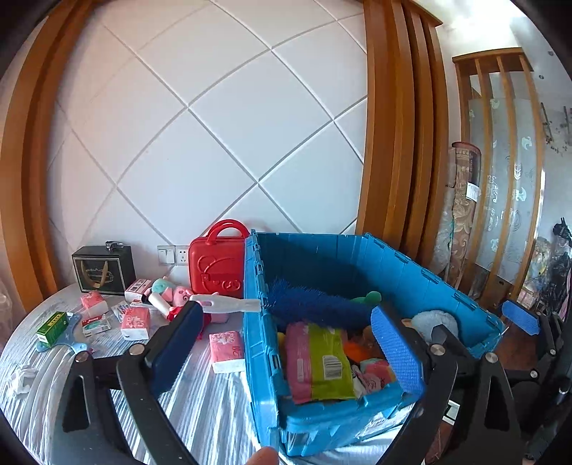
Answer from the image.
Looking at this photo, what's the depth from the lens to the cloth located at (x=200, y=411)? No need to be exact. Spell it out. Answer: Thirty-four centimetres
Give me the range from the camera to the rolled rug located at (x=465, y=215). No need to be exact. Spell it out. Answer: Ninety-one centimetres
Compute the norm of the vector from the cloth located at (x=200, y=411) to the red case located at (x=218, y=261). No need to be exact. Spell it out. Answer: Forty-six centimetres
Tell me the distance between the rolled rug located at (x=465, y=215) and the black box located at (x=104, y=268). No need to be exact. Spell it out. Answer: One hundred seventy-four centimetres
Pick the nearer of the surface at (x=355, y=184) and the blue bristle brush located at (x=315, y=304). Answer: The blue bristle brush located at (x=315, y=304)
